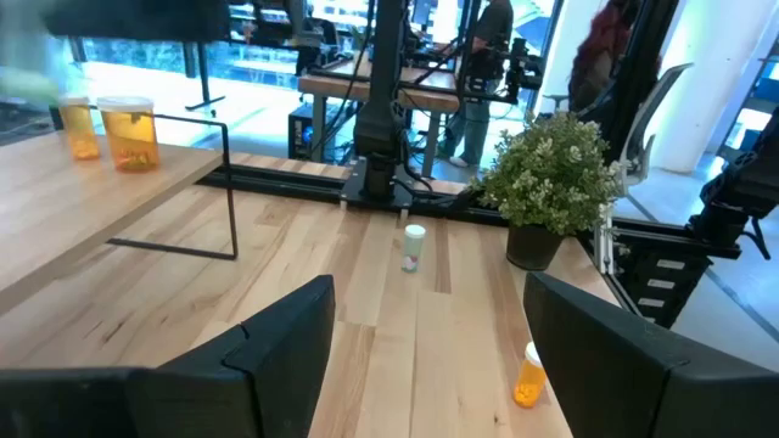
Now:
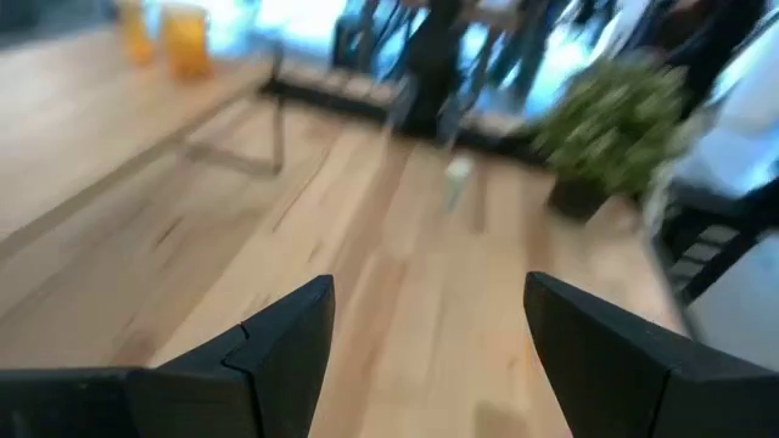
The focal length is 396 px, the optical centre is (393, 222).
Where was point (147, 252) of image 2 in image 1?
[92, 351]
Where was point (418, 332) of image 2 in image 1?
[393, 399]
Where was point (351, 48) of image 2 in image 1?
[304, 140]
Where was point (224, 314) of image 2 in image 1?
hidden
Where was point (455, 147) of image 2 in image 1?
[410, 216]
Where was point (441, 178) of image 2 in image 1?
[399, 244]
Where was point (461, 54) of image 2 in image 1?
[407, 129]
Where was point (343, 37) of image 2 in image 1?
[296, 131]
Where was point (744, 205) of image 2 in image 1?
[682, 236]
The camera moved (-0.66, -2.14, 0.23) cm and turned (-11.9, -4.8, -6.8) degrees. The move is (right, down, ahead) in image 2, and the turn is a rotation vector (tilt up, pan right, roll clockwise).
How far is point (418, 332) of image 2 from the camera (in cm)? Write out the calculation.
In image 1: (393, 399)
Lens distortion: small
Without the rotation = (393, 399) rotated by (11.9, 4.8, 6.8) degrees = (410, 309)
Parallax in y = 309 - 332 = -23 px
Pixels from centre = 309 - 222 = 87 px
Depth = (focal length * move down - pixels from centre * move ahead) / parallax = (396 * (-2.14) - 87 * 0.23) / (-23) = (-847.44 - 20.01) / (-23) = -867.45 / (-23) = 37.7 cm
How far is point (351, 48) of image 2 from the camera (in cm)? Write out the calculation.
In image 1: (304, 140)
Lens distortion: small
Without the rotation = (304, 140) rotated by (11.9, 4.8, 6.8) degrees = (349, 42)
Parallax in y = 42 - 48 = -6 px, too small to triangulate
Depth ≈ 245.5 cm
